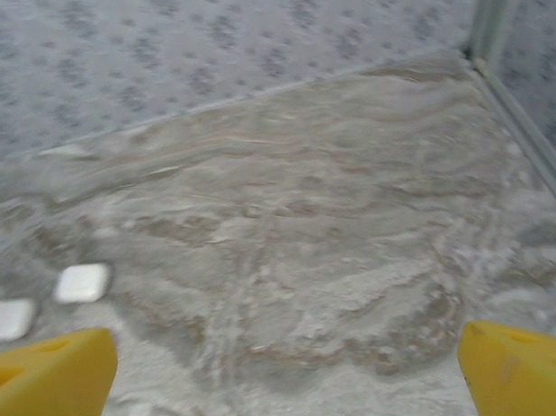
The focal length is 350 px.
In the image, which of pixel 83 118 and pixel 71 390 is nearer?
pixel 71 390

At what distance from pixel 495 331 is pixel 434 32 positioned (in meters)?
0.534

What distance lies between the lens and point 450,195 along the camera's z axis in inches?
15.28

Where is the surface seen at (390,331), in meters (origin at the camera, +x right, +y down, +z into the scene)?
(0.104, 0.115, 0.323)

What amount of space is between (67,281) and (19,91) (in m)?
0.302

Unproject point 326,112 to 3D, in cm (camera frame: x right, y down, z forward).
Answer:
(6.9, -13.6, 50.1)

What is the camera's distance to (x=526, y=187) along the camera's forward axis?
1.228ft

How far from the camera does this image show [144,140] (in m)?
0.549

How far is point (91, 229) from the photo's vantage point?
47.0cm

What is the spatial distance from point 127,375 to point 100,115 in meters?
0.390

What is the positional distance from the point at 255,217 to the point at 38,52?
14.41 inches

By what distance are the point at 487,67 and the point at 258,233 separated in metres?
0.398

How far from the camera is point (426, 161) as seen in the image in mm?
419

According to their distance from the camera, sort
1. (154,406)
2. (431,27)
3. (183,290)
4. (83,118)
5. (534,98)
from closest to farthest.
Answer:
(154,406), (183,290), (534,98), (431,27), (83,118)

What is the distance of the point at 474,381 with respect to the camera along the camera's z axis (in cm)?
8.8

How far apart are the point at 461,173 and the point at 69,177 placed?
548 millimetres

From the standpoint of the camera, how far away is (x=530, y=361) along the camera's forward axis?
0.224ft

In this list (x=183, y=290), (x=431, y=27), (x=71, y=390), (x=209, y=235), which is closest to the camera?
(x=71, y=390)

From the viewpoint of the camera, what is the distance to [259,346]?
341mm

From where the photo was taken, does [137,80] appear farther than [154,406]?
Yes

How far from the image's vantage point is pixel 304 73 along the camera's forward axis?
527 millimetres

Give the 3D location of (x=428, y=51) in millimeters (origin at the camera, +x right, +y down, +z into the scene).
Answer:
(227, -236, 522)

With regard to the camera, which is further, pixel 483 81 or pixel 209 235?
pixel 483 81
